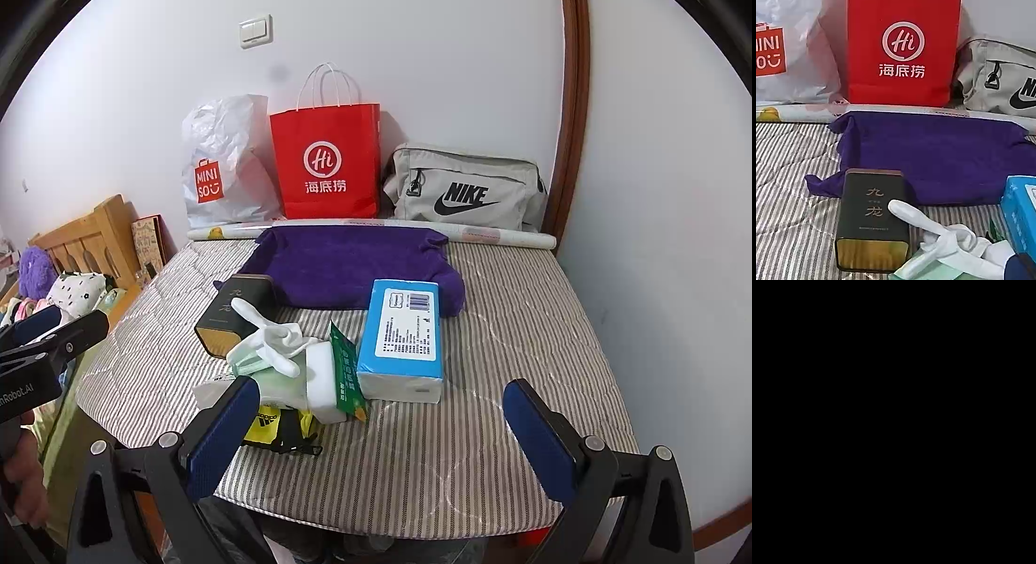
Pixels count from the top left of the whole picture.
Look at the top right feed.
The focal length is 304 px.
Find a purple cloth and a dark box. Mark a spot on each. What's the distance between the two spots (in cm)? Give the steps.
Purple cloth: pixel (950, 157), depth ≈ 53.5 cm
Dark box: pixel (873, 216), depth ≈ 33.3 cm
Difference across the image ≈ 15.2 cm
Depth difference = 53.5 - 33.3 = 20.2 cm
Distance = √(difference across the image² + depth difference²) = √(15.2² + 20.2²) = 25.3 cm
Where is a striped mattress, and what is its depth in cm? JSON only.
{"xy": [767, 221], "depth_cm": 40.0}
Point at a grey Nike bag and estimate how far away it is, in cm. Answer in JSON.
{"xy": [1023, 83], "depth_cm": 60.0}
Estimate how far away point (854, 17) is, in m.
0.549
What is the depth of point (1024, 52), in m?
0.596
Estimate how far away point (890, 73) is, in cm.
62.4
